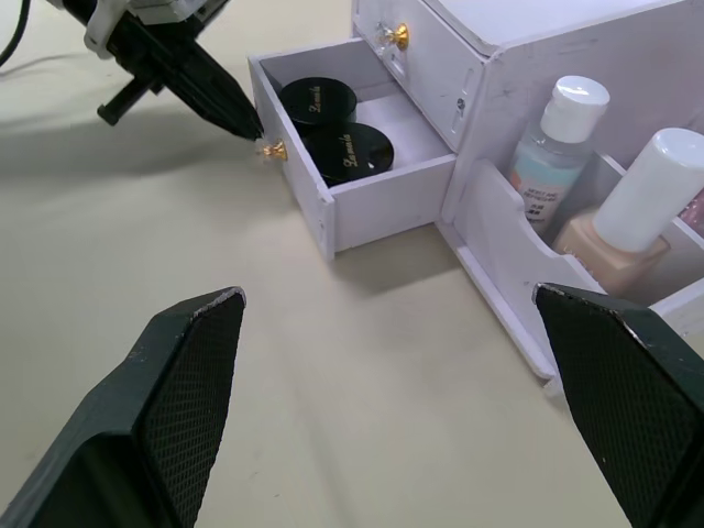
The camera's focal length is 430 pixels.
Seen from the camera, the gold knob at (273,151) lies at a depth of 0.271 metres.
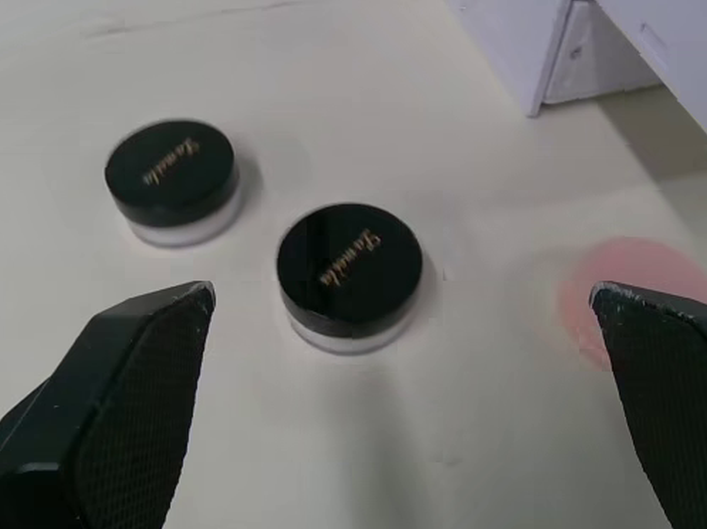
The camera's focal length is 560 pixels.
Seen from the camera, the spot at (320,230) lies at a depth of 0.219 metres.
